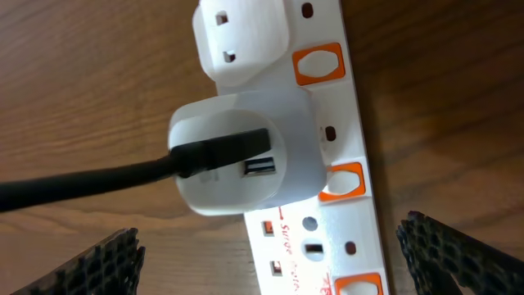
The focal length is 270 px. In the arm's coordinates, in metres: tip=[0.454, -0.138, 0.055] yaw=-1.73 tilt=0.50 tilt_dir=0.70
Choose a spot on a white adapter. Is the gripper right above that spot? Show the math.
White adapter: at (268, 181)
Going straight down, the gripper lands at: (289, 209)
Error right in the picture ≈ 0.002 m
Error up in the picture ≈ 0.022 m
Picture right, in the arm's axes = (cos(yaw), sin(yaw)) = (cos(-1.73), sin(-1.73)) = (-0.159, -0.987)
Picture up, in the arm's axes = (-sin(yaw), cos(yaw)) = (0.987, -0.159)
Move = error right × picture right + error up × picture up = 0.002 × (-0.159, -0.987) + 0.022 × (0.987, -0.159) = (0.021, -0.005) m
Target = tip + move = (0.454, -0.138) + (0.021, -0.005) = (0.475, -0.143) m
Distance to move = √(0.021² + (-0.005)²) = 0.022 m
Lined up (within 0.02 m)? 0.022 ≥ 0.02, so no
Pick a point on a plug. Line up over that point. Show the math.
Plug: at (241, 27)
Going straight down, the gripper lands at: (289, 209)
Error right in the picture ≈ -0.023 m
Error up in the picture ≈ 0.085 m
Picture right, in the arm's axes = (cos(yaw), sin(yaw)) = (cos(-1.73), sin(-1.73)) = (-0.159, -0.987)
Picture up, in the arm's axes = (-sin(yaw), cos(yaw)) = (0.987, -0.159)
Move = error right × picture right + error up × picture up = -0.023 × (-0.159, -0.987) + 0.085 × (0.987, -0.159) = (0.088, 0.009) m
Target = tip + move = (0.454, -0.138) + (0.088, 0.009) = (0.542, -0.129) m
Distance to move = √(0.088² + 0.009²) = 0.088 m
Lined up before moving (within 0.02 m)? 0.088 ≥ 0.02, so no
